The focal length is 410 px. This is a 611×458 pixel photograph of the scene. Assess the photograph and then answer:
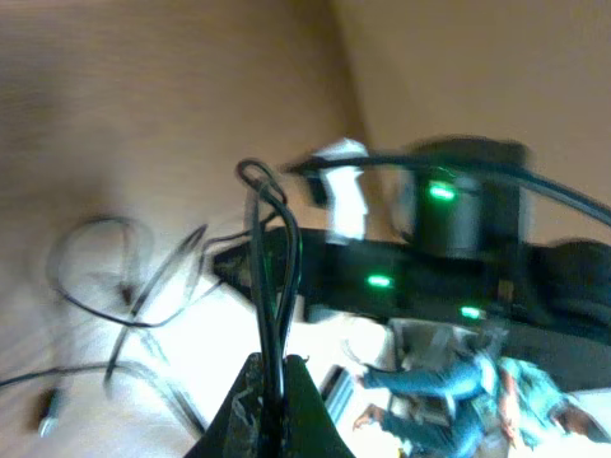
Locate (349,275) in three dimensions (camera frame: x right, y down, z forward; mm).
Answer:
(31, 33, 296)

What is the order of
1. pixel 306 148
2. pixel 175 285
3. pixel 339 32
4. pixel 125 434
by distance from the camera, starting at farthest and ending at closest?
1. pixel 339 32
2. pixel 306 148
3. pixel 175 285
4. pixel 125 434

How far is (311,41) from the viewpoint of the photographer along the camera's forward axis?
0.694 m

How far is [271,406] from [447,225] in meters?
0.200

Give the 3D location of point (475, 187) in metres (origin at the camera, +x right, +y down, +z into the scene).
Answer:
(0.094, -0.023, 0.234)

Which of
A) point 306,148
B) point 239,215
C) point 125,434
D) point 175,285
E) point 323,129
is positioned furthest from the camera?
point 323,129

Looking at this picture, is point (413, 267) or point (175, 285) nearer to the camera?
point (413, 267)

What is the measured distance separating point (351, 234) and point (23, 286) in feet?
0.856

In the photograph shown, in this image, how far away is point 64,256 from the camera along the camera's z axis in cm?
33.8

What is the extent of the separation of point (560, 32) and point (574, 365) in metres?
0.593

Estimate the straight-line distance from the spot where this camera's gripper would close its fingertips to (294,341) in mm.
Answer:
527

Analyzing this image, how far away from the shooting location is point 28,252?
0.315m

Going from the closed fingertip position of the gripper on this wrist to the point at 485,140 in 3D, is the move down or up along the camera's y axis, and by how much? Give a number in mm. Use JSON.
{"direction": "up", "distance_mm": 88}

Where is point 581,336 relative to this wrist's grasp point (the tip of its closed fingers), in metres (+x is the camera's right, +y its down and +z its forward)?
(0.152, 0.023, 0.131)

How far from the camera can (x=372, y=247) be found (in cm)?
30.0

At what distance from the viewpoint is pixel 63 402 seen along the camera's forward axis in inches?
13.00

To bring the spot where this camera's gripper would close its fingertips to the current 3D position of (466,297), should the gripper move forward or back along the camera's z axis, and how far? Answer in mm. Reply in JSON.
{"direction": "forward", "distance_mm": 170}

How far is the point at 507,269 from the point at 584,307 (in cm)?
4.2

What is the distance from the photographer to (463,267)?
26.9cm

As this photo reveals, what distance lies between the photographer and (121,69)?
0.395m

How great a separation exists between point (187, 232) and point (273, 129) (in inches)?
8.60

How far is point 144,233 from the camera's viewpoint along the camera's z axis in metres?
0.405

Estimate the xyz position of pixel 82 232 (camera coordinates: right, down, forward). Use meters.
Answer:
(-0.197, 0.003, 0.352)

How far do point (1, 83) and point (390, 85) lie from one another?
0.644m

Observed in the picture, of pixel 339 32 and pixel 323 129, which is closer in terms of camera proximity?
pixel 323 129

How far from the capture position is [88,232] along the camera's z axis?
0.358 m

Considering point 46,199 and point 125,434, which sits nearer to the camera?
point 46,199
